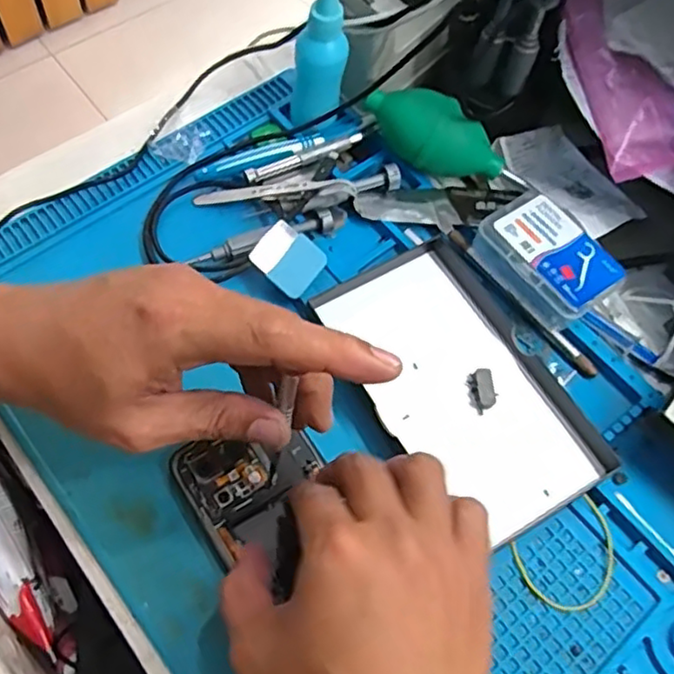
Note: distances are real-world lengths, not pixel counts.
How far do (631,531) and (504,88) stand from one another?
0.943ft

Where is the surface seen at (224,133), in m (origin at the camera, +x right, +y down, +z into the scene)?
(-0.084, -0.151, 0.472)

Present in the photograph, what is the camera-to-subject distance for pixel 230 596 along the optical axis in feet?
0.925

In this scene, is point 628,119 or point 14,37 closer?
point 628,119

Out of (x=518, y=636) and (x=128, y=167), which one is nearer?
(x=518, y=636)

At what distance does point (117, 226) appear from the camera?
17.21 inches

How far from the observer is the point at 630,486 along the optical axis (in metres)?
0.393

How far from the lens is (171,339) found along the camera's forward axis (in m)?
0.254

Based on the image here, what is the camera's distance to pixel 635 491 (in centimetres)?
39.1

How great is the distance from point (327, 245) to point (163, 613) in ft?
0.805

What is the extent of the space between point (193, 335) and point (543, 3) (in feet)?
0.928

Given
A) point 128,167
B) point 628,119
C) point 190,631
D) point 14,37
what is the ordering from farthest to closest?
1. point 14,37
2. point 128,167
3. point 628,119
4. point 190,631

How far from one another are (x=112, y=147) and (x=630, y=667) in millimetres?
449

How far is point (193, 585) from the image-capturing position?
339mm

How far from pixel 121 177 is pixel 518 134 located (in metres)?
0.282

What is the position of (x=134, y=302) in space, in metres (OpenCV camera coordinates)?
(-0.084, -0.014, 0.260)

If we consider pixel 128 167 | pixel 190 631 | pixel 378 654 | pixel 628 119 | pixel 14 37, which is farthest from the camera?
pixel 14 37

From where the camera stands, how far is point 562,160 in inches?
18.68

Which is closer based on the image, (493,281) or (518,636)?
(518,636)

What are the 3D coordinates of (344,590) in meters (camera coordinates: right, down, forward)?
(0.002, 0.092, 0.234)

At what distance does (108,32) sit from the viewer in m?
1.531

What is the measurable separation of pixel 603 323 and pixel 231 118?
0.976 feet

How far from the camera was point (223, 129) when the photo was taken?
18.60 inches
